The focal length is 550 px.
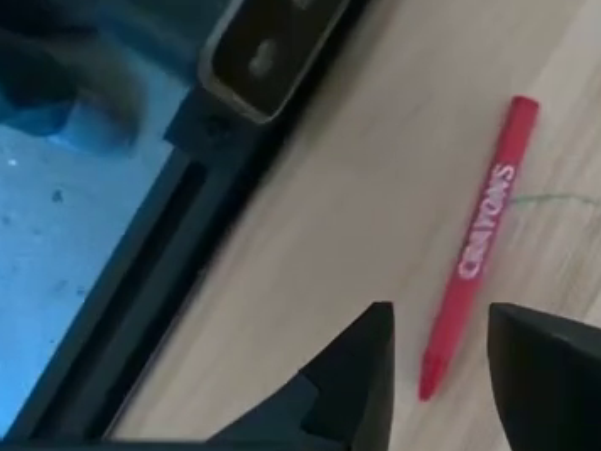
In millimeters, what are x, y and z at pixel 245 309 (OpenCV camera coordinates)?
(-15, 24, 161)

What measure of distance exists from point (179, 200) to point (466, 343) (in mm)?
90

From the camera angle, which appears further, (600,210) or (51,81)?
(51,81)

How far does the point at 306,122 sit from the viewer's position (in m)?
0.16

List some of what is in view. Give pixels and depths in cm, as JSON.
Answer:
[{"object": "dark frame rail", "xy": [132, 303], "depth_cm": 16.5}, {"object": "red crayon", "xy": [471, 255], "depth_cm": 14.6}]

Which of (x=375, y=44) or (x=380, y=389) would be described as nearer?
(x=380, y=389)

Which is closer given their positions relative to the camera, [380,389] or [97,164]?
[380,389]

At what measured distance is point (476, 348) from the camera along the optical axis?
0.484 feet

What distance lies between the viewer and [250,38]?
11.2cm

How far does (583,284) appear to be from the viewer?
0.14m

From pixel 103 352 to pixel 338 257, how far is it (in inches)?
2.85

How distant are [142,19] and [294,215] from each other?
0.227 ft

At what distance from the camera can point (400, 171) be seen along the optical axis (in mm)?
152

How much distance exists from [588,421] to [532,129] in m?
0.10

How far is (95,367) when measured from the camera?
16.7cm

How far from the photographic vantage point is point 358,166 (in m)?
0.15

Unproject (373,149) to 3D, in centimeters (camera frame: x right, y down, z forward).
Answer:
(2.1, -2.1, 15.4)

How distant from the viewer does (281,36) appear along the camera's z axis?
0.396 ft
